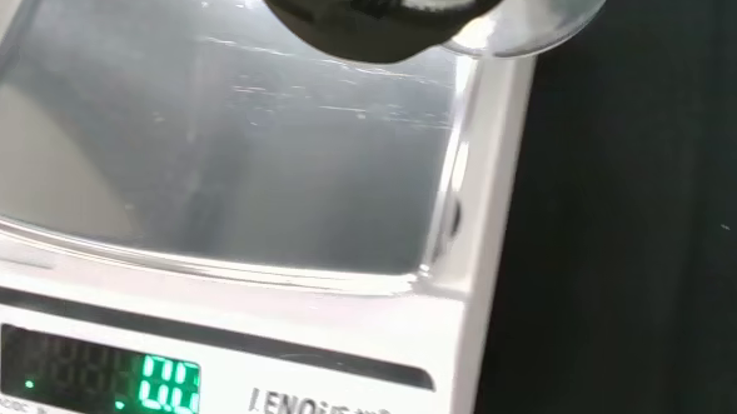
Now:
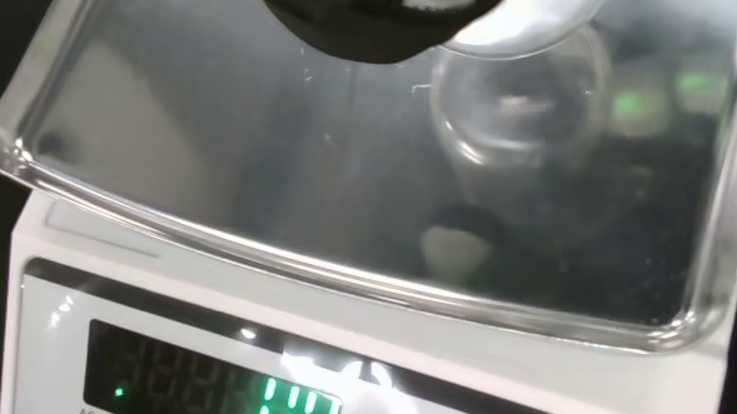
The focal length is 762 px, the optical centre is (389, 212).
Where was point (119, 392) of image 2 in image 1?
[29, 384]
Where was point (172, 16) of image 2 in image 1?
[57, 83]
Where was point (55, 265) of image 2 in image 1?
out of view
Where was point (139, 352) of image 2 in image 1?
[43, 347]
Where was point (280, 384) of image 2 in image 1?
[156, 361]
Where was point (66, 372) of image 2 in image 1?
out of view
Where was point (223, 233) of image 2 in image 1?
[97, 241]
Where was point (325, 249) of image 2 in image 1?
[176, 247]
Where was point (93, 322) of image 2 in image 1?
[3, 326]
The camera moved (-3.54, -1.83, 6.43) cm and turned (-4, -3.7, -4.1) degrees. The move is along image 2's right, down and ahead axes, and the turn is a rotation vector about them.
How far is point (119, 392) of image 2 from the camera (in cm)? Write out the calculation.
In image 1: (29, 384)
Lens distortion: small
Without the rotation = (29, 384) rotated by (4, 3.7, 4.1) degrees = (82, 302)
Parallax in y = 302 - 392 = -90 px
Pixels from centre = 302 - 212 = 90 px
Depth = (focal length * move down - pixels from centre * move ahead) / parallax = (762 * (-1.83) - 90 * 6.43) / (-90) = (-1394.46 - 578.7) / (-90) = -1973.16 / (-90) = 21.9 cm
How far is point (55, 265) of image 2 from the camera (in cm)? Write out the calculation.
In image 1: out of view, so can't triangulate
Depth by eye: about 21.3 cm
